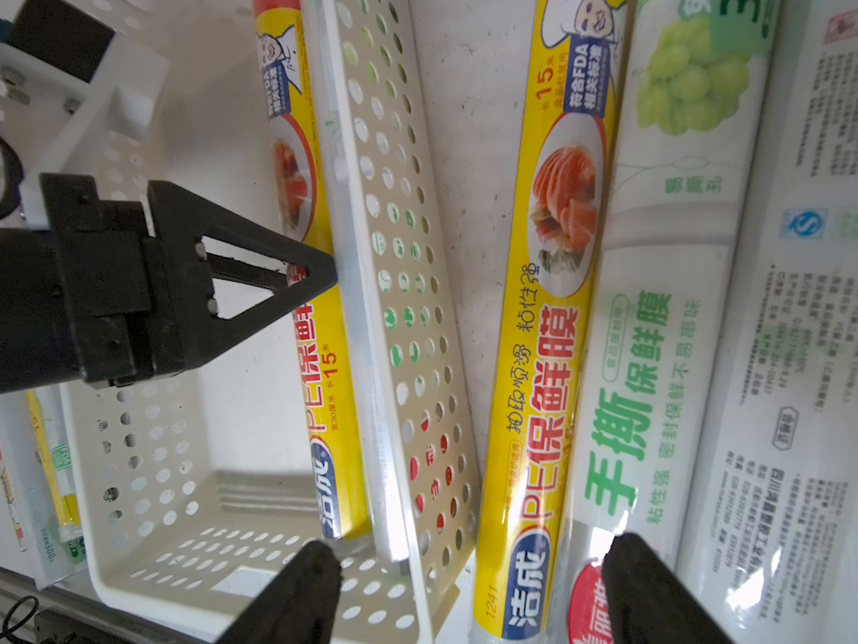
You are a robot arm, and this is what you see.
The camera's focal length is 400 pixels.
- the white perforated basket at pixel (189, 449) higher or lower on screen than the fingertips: higher
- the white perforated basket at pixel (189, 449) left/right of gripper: left
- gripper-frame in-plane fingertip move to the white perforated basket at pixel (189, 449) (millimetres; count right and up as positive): (-212, -124)
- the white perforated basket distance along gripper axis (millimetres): 180
